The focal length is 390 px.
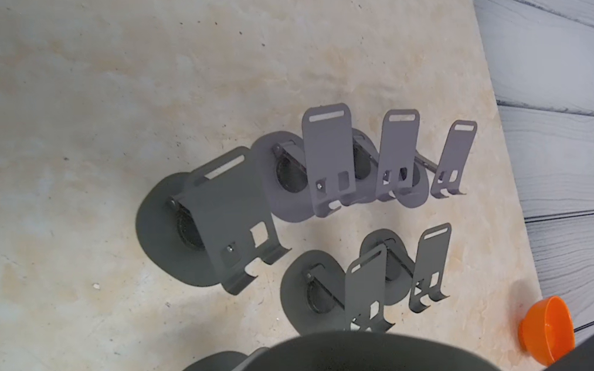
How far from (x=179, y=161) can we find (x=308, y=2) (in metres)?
0.250

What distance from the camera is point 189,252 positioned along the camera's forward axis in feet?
1.052

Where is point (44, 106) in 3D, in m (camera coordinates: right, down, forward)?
(-0.160, -0.043, 0.304)

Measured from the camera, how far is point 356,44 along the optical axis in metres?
0.517

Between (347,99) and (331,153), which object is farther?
(347,99)

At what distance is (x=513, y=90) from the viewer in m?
0.714

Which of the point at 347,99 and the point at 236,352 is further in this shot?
the point at 347,99

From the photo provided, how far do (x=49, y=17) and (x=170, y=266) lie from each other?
175 millimetres

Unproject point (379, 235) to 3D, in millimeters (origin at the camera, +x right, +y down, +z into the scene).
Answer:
(96, 54, 443)

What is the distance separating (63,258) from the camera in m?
0.279

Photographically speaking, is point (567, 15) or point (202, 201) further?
point (567, 15)

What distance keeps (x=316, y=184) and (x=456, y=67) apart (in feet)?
1.450

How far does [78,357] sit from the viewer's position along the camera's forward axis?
262 mm

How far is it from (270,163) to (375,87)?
20.4 cm

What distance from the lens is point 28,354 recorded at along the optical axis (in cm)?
25.1

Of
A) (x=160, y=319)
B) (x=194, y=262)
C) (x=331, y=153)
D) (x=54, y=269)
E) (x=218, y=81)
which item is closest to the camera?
(x=54, y=269)

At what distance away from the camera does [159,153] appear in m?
0.335

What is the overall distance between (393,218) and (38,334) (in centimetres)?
34.6

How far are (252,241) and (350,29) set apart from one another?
1.068 feet

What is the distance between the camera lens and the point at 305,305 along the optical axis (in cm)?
36.1

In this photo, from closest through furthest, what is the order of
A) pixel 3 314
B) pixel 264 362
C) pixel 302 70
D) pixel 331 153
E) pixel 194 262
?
pixel 264 362
pixel 3 314
pixel 194 262
pixel 331 153
pixel 302 70

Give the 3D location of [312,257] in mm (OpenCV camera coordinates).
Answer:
(17, 67, 381)

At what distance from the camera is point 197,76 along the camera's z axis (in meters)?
0.377
